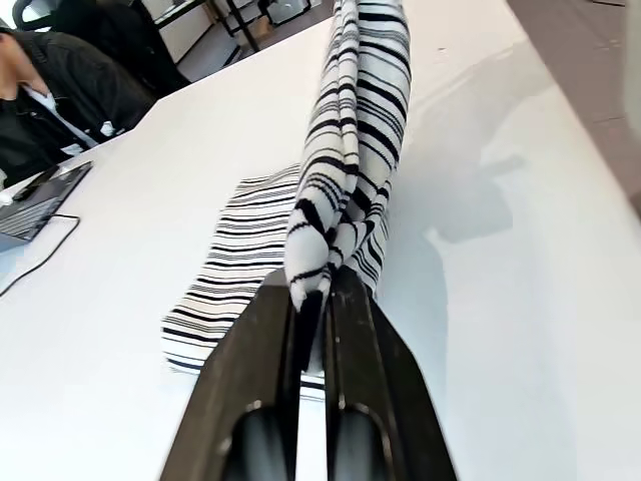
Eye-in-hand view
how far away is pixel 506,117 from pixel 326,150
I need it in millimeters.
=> Around 253 mm
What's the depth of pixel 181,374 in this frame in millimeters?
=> Around 231 mm
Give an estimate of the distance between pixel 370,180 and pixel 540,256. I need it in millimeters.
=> Around 135 mm
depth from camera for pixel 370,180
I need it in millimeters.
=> Around 112 mm
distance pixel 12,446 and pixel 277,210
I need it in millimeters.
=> Around 317 mm
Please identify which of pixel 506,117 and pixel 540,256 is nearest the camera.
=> Pixel 540,256
